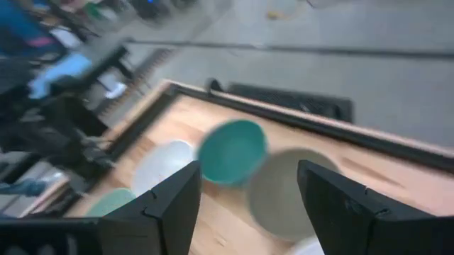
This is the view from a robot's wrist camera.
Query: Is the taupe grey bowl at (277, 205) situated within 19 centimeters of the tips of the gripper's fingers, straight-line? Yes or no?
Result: No
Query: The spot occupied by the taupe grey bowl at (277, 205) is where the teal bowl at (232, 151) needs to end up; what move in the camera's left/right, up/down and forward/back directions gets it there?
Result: 7.2 centimeters to the right; 7.9 centimeters down; 12.6 centimeters back
